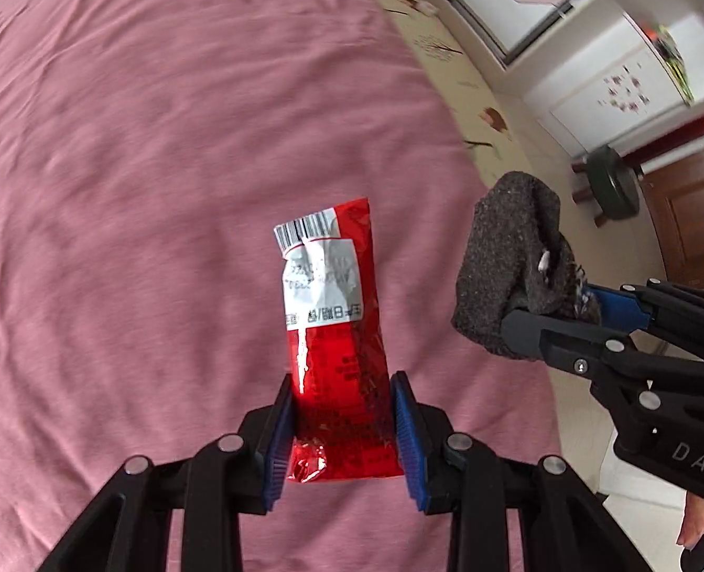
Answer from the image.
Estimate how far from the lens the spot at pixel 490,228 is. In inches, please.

Approximately 3.9 in

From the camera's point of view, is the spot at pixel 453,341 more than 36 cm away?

No

